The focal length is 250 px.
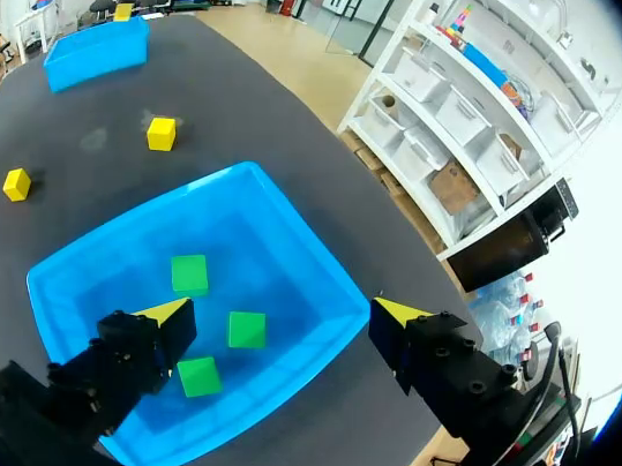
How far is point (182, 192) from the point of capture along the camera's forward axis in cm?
16.8

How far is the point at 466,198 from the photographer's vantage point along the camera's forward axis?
127.1 cm

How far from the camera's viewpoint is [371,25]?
7.127 ft

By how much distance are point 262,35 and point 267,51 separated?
0.491 m

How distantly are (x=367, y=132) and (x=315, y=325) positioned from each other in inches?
59.68

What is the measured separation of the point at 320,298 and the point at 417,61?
1300 millimetres

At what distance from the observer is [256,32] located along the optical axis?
201.5 cm

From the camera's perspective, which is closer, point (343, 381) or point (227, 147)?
point (343, 381)

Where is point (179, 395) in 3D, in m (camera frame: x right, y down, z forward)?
(-0.113, 0.148, 0.159)

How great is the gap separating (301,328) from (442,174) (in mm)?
1441

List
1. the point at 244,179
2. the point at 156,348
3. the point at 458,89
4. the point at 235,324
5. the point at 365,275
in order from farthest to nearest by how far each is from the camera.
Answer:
1. the point at 458,89
2. the point at 365,275
3. the point at 244,179
4. the point at 235,324
5. the point at 156,348

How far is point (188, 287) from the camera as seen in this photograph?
17.8 cm

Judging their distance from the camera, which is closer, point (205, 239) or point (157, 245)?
point (157, 245)

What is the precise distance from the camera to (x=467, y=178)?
1208 mm

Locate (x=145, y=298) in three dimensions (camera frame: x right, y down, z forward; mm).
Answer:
(-151, 63, 183)

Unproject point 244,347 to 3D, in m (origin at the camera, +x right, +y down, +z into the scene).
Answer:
(-0.059, 0.107, 0.201)

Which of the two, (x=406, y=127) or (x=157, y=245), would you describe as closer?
(x=157, y=245)

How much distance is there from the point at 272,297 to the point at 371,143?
1445mm

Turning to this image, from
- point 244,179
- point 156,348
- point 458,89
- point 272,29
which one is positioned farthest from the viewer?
point 272,29

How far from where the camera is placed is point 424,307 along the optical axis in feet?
0.978

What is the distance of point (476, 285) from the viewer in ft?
4.526

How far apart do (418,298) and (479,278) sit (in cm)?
146.8

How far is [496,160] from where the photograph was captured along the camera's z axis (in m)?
0.950
